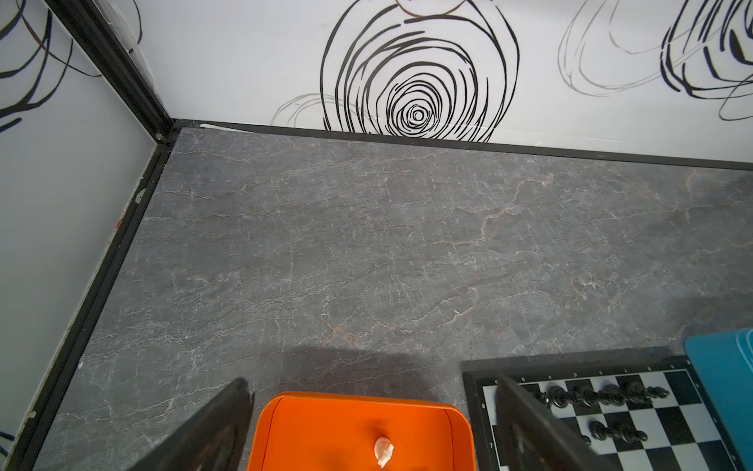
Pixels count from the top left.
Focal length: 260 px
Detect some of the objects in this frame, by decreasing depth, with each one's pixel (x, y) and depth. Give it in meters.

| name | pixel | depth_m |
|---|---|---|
| chessboard | [666, 401] | 0.292 |
| black chess piece | [590, 398] | 0.275 |
| black chess piece | [558, 396] | 0.275 |
| black chess piece | [652, 392] | 0.270 |
| black chess piece | [626, 432] | 0.269 |
| black chess piece | [636, 393] | 0.262 |
| black chess piece | [573, 397] | 0.261 |
| orange plastic bin | [310, 431] | 0.260 |
| black chess piece | [614, 395] | 0.257 |

